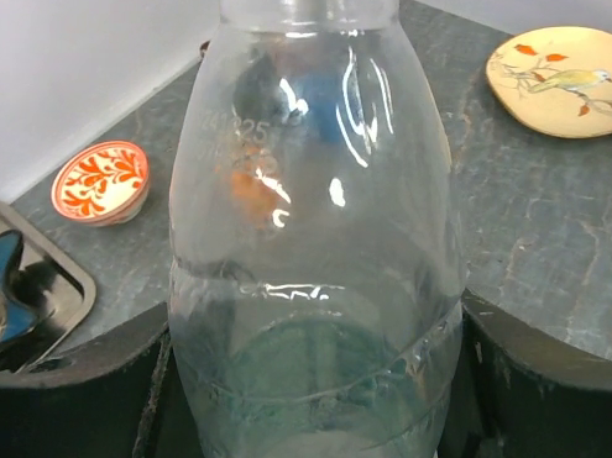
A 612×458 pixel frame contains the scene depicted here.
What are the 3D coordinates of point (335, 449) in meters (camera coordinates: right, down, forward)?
(0.004, 0.029, 0.064)

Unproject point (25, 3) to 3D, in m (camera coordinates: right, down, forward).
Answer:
(-0.332, -0.269, 0.579)

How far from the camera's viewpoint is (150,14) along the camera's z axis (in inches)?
27.35

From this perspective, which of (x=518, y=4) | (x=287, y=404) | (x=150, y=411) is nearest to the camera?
(x=287, y=404)

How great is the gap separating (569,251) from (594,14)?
363mm

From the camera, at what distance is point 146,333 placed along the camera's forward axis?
0.093 m

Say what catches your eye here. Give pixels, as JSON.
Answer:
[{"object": "clear bottle", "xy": [314, 261]}]

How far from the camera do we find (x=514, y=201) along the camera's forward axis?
0.521 m

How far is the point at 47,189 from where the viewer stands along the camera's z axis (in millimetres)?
660

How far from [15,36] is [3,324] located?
0.340m

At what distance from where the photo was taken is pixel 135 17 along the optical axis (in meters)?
0.683

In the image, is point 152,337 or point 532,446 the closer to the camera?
point 532,446

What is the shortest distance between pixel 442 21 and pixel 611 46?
0.777 ft

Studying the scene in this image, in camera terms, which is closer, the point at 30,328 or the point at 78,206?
the point at 30,328

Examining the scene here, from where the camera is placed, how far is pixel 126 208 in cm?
55.5

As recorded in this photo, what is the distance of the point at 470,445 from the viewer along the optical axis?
9.9 cm

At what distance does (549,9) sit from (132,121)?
0.618 meters

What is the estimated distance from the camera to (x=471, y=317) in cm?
9.9
